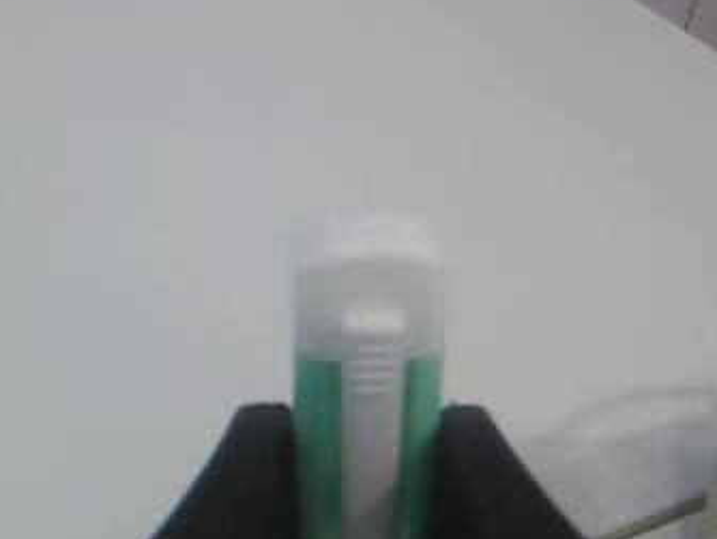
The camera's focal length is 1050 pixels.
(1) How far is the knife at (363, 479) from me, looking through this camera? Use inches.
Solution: 4.3
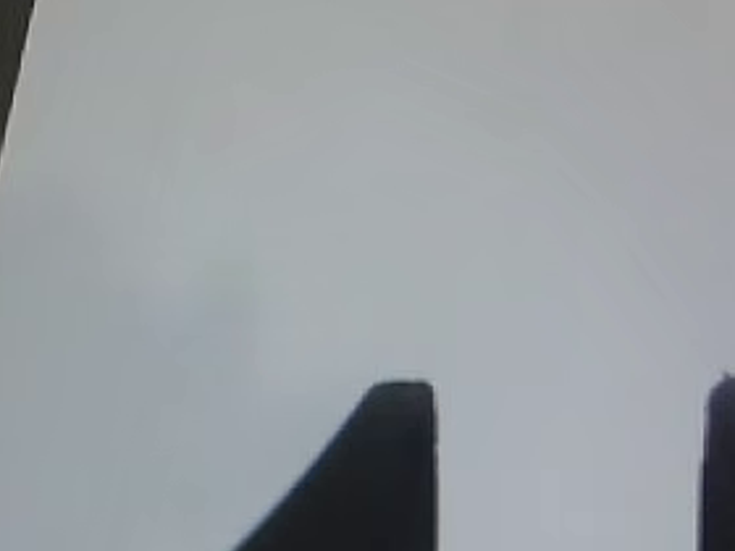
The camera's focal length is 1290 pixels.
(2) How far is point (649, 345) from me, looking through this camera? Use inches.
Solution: 17.7
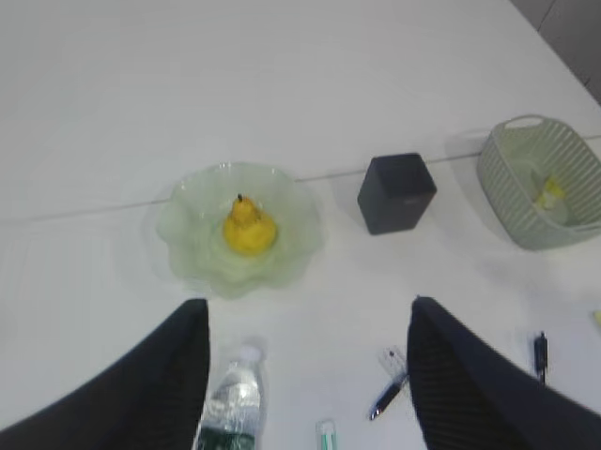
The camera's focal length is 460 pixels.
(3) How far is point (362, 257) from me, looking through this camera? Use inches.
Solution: 26.6
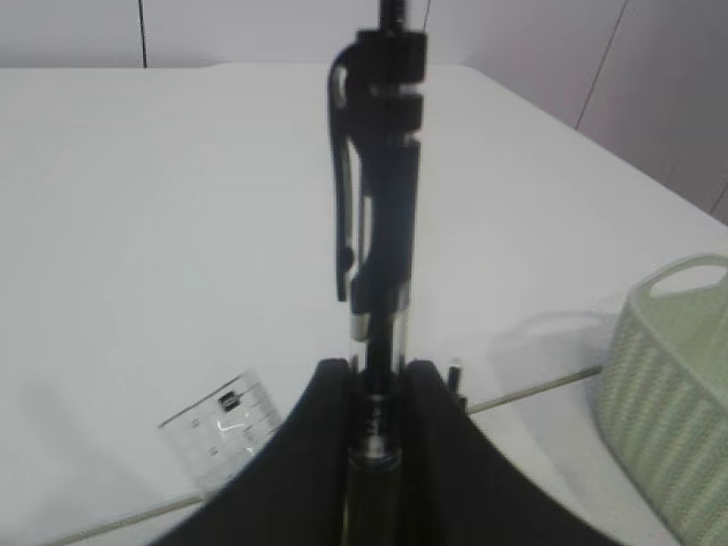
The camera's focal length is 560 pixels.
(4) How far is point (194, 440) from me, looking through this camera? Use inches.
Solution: 6.2
